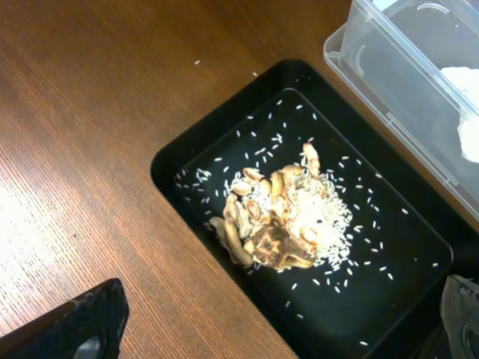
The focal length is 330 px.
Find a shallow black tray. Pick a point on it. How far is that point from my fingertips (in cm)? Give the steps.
Where the fingertips would meet: pixel (283, 294), depth ≈ 9.5 cm
Shallow black tray: pixel (382, 310), depth ≈ 30.4 cm
Forward = object depth − fingertip depth = 30.4 − 9.5 = 20.9 cm
Right of the fingertips ≈ 9.1 cm
Down from the fingertips ≈ 8.9 cm
Distance = √(forward² + right² + down²) = √(20.9² + 9.1² + 8.9²) = 24.5 cm
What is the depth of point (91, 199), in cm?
31.6
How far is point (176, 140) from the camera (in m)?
0.297
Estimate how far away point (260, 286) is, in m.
0.303
